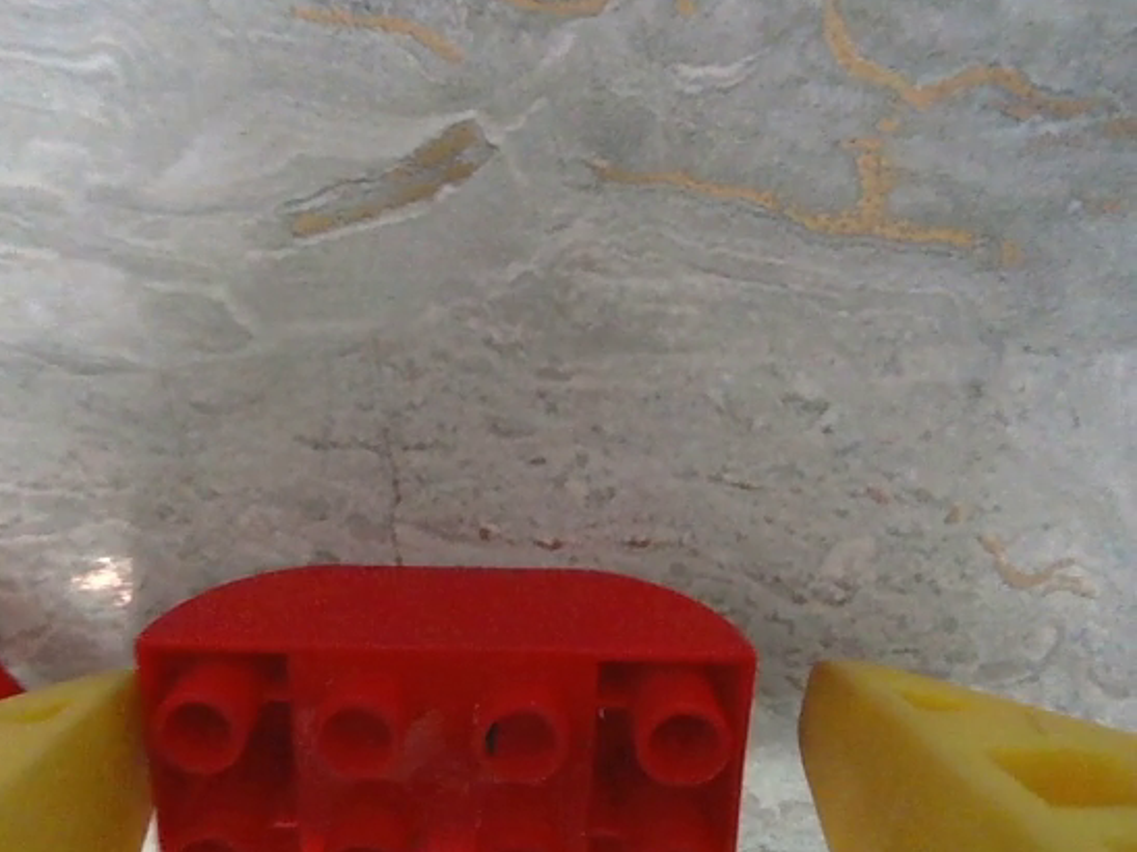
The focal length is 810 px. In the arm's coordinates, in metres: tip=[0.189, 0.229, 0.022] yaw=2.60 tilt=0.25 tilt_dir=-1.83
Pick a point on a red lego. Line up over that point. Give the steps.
Red lego: at (370, 730)
Spot straight below the gripper: (485, 707)
Error right in the image ≈ -0.011 m
Error up in the image ≈ 0.004 m
Image right, in the arm's axes = (cos(yaw), sin(yaw)) = (cos(2.60), sin(2.60)) = (-0.857, 0.516)
Image up, in the arm's axes = (-sin(yaw), cos(yaw)) = (-0.516, -0.857)
Move = error right × image right + error up × image up = -0.011 × (-0.857, 0.516) + 0.004 × (-0.516, -0.857) = (0.007, -0.009) m
Goal = tip + move = (0.189, 0.229) + (0.007, -0.009) = (0.196, 0.220) m
Length of the move = √(0.007² + (-0.009)²) = 0.011 m
Lined up before moving (within 0.02 m)? 0.011 < 0.02, so yes
